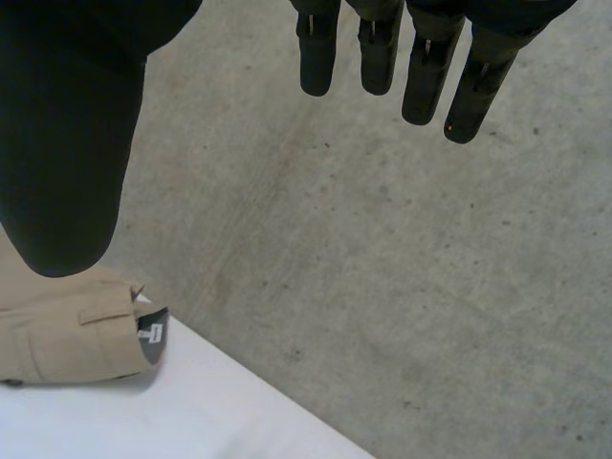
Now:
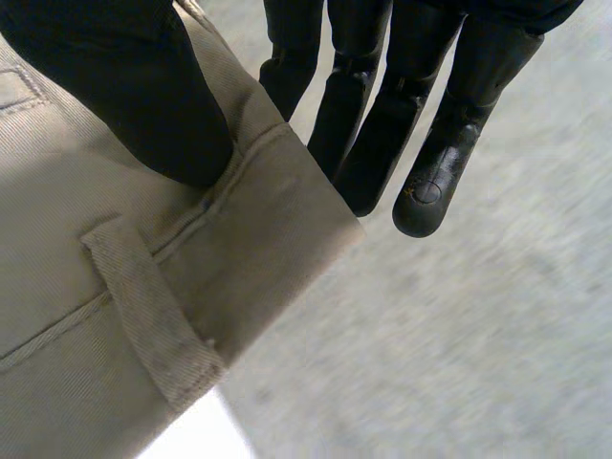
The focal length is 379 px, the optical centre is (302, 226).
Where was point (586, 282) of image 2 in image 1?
[528, 129]
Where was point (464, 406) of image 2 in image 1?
[472, 280]
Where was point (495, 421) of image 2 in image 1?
[502, 279]
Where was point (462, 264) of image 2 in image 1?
[420, 159]
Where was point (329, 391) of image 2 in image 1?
[352, 323]
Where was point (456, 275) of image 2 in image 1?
[419, 171]
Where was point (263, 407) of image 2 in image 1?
[299, 365]
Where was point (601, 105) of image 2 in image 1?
out of view
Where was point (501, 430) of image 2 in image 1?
[510, 285]
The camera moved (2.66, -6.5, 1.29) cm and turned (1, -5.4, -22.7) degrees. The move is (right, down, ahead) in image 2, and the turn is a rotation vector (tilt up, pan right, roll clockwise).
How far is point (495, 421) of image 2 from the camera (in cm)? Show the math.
Same point in image 1: (502, 279)
Lens distortion: small
Corrected for the turn = (502, 279) rotated by (-1, 5.4, 22.7) degrees = (510, 373)
Disparity in y = 373 - 421 = -48 px
Pixels from centre = 373 - 226 = 147 px
Depth = (focal length * move down - pixels from centre * move ahead) / disparity = (379 * (-6.5) - 147 * 1.29) / (-48) = (-2463.5 - 189.63) / (-48) = -2653.13 / (-48) = 55.3 cm
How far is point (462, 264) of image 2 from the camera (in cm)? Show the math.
Same point in image 1: (420, 159)
Lens distortion: small
Corrected for the turn = (420, 159) rotated by (-1, 5.4, 22.7) degrees = (476, 223)
Disparity in y = 223 - 264 = -41 px
Pixels from centre = 223 - 226 = -3 px
Depth = (focal length * move down - pixels from centre * move ahead) / disparity = (379 * (-6.5) - (-3) * 1.29) / (-41) = (-2463.5 - (-3.87)) / (-41) = -2459.63 / (-41) = 60.0 cm
